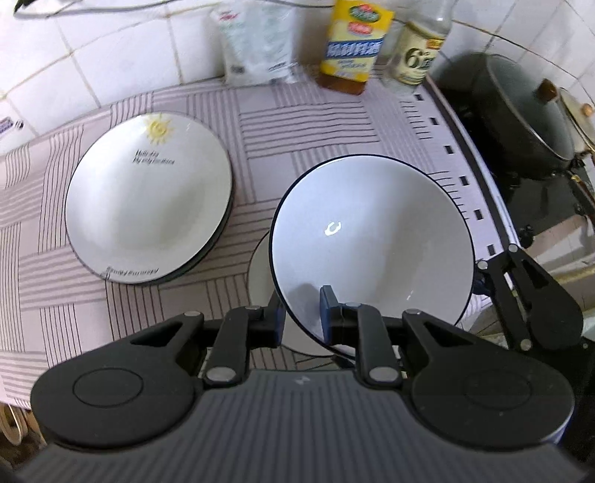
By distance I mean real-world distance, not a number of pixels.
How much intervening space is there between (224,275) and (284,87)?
0.29 m

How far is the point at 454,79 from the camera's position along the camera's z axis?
507 mm

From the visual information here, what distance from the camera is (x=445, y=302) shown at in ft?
0.49

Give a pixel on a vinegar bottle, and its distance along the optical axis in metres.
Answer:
(417, 56), 0.328 metres

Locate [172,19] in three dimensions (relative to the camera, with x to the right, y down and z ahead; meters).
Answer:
(-0.167, -0.275, 0.253)

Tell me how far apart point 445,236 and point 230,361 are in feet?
0.49

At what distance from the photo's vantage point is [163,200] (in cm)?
29.6

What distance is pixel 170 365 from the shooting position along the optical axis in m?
0.06

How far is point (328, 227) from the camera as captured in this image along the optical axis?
0.548ft

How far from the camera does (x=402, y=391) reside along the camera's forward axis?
0.06 meters

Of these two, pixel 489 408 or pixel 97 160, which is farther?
pixel 97 160

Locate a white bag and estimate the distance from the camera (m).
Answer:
(257, 41), 0.291 m

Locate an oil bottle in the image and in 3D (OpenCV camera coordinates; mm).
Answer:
(351, 45), at (68, -246, 304)

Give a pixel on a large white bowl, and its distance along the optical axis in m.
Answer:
[372, 238], 0.180 m

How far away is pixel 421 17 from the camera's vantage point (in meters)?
0.27

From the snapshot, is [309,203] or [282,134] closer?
[309,203]

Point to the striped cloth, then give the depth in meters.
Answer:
(316, 123), 0.364 meters

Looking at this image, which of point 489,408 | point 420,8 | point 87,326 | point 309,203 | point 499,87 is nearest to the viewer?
point 489,408

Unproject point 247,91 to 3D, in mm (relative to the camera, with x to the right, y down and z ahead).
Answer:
(-78, -206, 368)

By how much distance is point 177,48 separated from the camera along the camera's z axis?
300 millimetres

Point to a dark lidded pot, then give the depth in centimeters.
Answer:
(521,112), 34.5 centimeters

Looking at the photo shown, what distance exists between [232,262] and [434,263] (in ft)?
0.67

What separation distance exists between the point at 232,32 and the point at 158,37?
109mm
